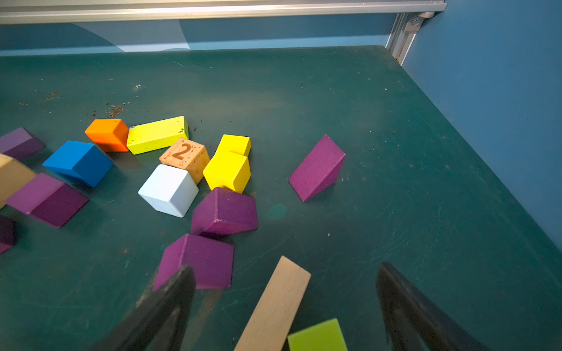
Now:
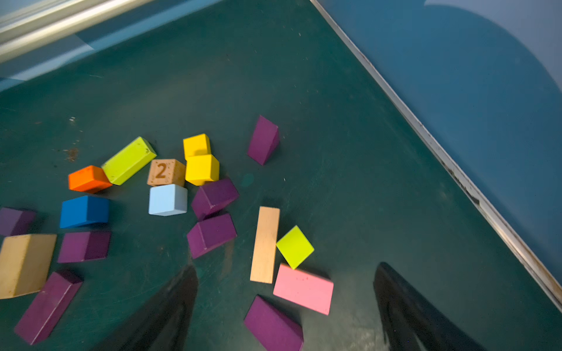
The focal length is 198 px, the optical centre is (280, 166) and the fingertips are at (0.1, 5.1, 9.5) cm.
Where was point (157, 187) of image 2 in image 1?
[166, 167]
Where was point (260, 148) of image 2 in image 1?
[309, 177]
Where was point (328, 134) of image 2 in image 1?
[407, 202]
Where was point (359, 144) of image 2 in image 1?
[456, 235]
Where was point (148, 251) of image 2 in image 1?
[108, 247]
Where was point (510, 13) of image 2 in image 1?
out of view
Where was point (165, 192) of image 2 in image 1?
[171, 176]
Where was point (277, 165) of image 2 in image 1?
[323, 210]
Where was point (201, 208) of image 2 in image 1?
[202, 218]
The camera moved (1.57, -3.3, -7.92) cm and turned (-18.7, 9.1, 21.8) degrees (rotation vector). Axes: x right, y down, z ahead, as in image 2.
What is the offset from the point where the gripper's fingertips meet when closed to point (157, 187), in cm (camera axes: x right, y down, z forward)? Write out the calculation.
Match in image 1: (166, 167)
Lens distortion: small
Corrected for the turn = (166, 167) rotated by (18.7, -9.1, -21.8) degrees = (115, 154)
Disparity in x = 115 - 157 = -42 px
Pixels from centre = 115 - 280 = -165 px
Depth = (focal length * move right - pixels from centre * move ahead) / disparity = (198 * 1.57 - (-165) * (-7.92)) / (-42) = (310.86 - 1306.8) / (-42) = -995.94 / (-42) = 23.7 cm
Right of the camera = (x - centre x) * depth / focal length = (157 - 280) * 23.7 / 198 = -14.7 cm
Down from the camera = (y - centre y) * depth / focal length = (187 - 166) * 23.7 / 198 = 2.5 cm
Offset = (right, down, depth) - fingertips = (-14.7, 2.5, 23.7) - (0.1, 5.1, 9.5) = (-14.8, -2.6, 14.2) cm
Would the fingertips close on that exact spot? no
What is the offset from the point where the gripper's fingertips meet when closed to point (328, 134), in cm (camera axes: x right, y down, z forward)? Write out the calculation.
Match in image 1: (407, 202)
Lens distortion: small, but non-square pixels can throw off triangulation
Depth by eye: about 28.2 cm
Right of the camera: about 6.9 cm
Down from the camera: about -4.2 cm
Offset = (right, down, depth) - fingertips = (6.9, -4.2, 28.2) - (0.1, 5.1, 9.5) = (6.8, -9.3, 18.7) cm
Would the fingertips close on that exact spot? no
